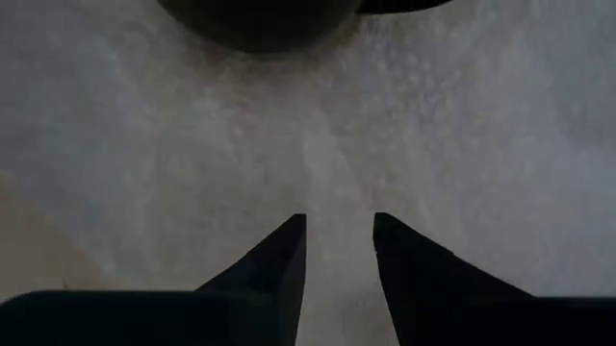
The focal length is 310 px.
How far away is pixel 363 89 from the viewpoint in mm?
177

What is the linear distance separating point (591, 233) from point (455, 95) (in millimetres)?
128

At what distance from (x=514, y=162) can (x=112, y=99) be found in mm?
232

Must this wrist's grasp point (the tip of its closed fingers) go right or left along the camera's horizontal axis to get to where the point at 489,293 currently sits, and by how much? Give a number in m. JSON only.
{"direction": "right", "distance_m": 0.022}

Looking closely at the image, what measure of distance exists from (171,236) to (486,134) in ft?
0.624

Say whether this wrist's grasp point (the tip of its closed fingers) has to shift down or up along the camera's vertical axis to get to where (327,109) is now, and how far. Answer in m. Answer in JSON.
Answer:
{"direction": "up", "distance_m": 0.055}

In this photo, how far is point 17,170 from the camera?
0.495ft

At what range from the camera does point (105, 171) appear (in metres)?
0.157

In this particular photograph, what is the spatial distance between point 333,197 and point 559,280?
15.7cm

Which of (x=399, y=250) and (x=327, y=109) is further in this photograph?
(x=327, y=109)

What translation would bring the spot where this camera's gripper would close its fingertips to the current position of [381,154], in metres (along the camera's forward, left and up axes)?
(0.069, -0.031, 0.030)

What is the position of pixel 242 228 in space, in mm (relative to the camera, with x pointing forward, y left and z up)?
(167, 36, -29)

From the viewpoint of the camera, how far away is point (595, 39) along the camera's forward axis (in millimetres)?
200

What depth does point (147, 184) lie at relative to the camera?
0.160 metres

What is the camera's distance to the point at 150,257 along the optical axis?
16.0 cm

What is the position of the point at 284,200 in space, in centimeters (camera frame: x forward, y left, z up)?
(17.0, 1.4, -1.4)

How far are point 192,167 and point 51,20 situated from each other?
0.326 feet

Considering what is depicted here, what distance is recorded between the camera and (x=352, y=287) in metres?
0.176

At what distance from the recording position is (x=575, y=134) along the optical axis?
198mm

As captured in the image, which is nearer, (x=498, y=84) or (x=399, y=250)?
(x=399, y=250)

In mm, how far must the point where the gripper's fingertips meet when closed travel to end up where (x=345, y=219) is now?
67

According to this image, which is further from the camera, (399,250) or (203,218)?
(203,218)

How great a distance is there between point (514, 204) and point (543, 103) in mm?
67

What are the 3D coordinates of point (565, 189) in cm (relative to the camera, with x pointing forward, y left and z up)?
(19.7, -16.4, -1.0)

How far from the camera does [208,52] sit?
0.538 feet
